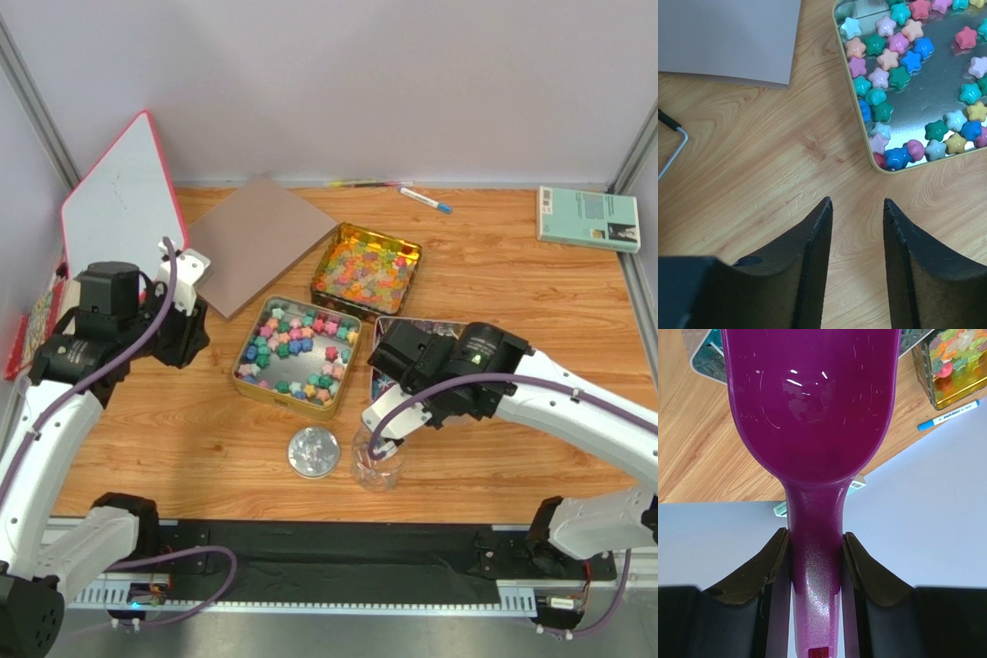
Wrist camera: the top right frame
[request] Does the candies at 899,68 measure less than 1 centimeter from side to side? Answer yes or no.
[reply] No.
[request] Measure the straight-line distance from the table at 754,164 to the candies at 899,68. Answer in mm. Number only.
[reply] 196
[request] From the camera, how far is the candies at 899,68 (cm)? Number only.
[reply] 32
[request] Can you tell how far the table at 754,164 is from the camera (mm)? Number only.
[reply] 342
